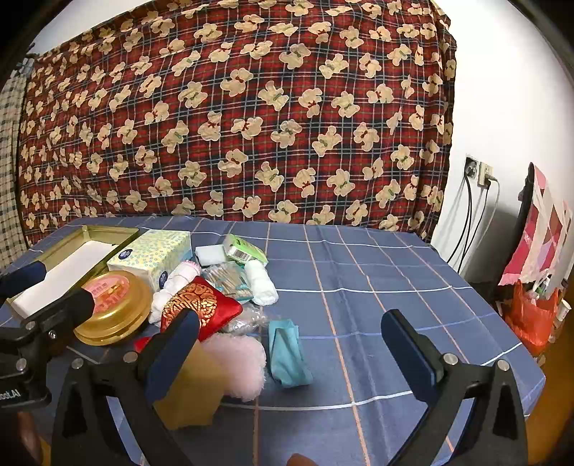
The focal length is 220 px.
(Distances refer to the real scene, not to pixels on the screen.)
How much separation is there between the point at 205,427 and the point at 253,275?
212 millimetres

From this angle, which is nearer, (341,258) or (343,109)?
(341,258)

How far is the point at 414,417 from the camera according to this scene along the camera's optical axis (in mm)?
140

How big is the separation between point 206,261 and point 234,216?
0.895ft

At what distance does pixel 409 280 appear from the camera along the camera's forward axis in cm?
37.7

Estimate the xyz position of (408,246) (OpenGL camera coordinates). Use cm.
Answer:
(31.2, 0.1, -52.0)

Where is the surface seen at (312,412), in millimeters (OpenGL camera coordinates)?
(20, -149, -157)

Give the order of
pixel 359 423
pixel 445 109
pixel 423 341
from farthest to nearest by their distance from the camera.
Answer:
pixel 445 109, pixel 359 423, pixel 423 341

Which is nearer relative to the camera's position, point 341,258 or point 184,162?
point 341,258

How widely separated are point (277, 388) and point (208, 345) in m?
0.077

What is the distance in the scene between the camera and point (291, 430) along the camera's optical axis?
5.50 inches

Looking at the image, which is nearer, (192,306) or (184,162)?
(192,306)

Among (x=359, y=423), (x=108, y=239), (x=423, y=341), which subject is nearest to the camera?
(x=423, y=341)

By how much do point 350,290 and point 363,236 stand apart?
0.253 meters

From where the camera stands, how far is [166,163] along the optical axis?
0.478 metres

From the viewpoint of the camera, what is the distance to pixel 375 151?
1.654ft

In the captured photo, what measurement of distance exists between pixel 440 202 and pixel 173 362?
2.366 feet

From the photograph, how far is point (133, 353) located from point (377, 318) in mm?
290

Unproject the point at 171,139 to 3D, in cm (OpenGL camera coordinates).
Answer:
(-29.6, 27.0, -44.7)

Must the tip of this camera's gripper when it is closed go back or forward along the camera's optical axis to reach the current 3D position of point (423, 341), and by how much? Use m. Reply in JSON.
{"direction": "back", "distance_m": 0.057}

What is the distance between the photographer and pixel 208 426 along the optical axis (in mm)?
131

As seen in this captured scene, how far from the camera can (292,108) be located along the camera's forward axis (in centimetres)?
45.4

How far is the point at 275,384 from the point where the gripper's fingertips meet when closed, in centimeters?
11.2

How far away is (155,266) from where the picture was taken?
25.8 cm

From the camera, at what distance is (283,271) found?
1.227ft

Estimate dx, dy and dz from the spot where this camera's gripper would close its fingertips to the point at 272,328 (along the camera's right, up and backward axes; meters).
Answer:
(-0.018, -0.042, -0.072)

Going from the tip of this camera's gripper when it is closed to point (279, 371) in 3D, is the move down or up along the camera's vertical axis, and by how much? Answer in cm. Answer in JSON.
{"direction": "down", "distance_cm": 7.7}
